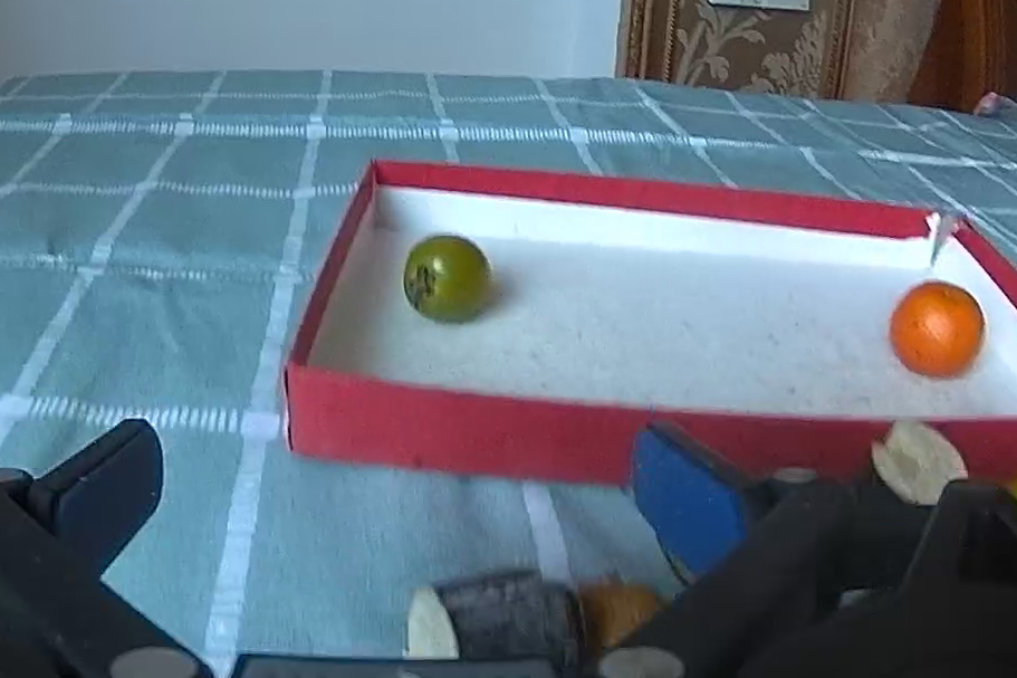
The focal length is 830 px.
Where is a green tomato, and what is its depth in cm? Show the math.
Pixel: (444, 269)
Endpoints: (403, 278), (490, 278)
Size in pixels = 490 - 403 = 87 px
Actual size ≈ 3.4 cm
Distance = focal length * actual size / size in pixels = 830 * 3.4 / 87 = 32.4 cm
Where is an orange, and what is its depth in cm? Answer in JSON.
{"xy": [934, 330], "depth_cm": 29.0}
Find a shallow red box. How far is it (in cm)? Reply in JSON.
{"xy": [730, 314], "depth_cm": 34.7}
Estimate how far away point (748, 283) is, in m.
0.373
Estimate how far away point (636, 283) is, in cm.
36.8
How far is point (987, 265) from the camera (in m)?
0.344
